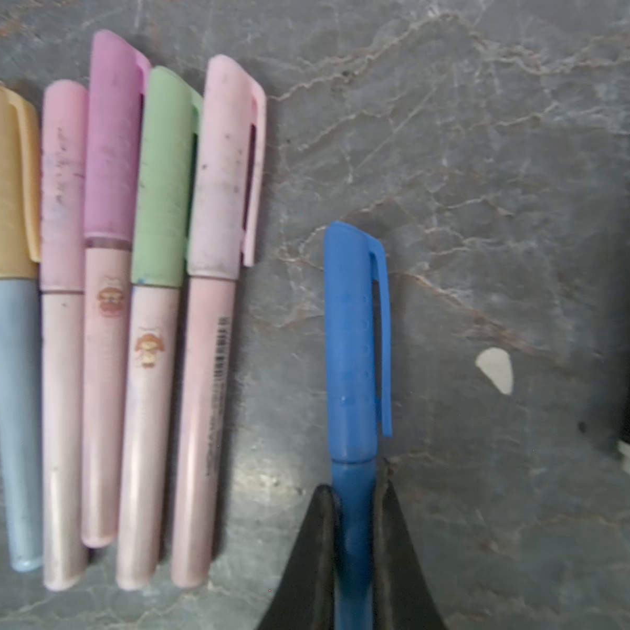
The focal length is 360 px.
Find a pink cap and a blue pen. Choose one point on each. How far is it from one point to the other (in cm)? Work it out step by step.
Pink cap: pixel (120, 66), depth: about 10.3 cm
Blue pen: pixel (355, 252), depth: about 9.3 cm
Difference in the image plane: about 8.5 cm
Depth difference = 10.3 - 9.3 = 1.0 cm
Distance = sqrt(difference in the image plane^2 + depth difference^2) = sqrt(8.5^2 + 1.0^2) = 8.6 cm
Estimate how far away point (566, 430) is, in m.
0.096
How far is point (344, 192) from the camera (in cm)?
10.5
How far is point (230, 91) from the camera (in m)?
0.097
